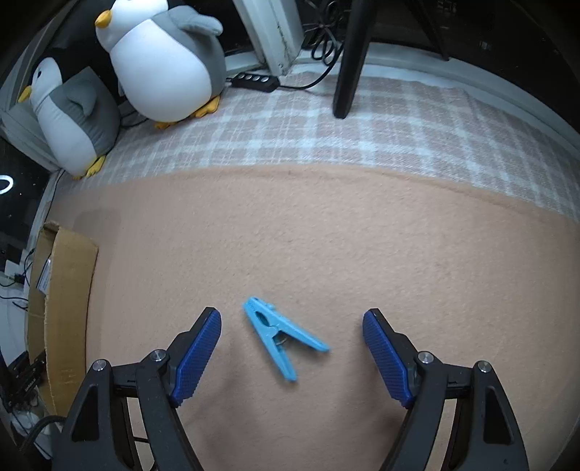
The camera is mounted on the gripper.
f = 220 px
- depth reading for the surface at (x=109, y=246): 19.3 cm
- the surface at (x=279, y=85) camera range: 19.7 cm
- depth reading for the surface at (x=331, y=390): 11.5 cm
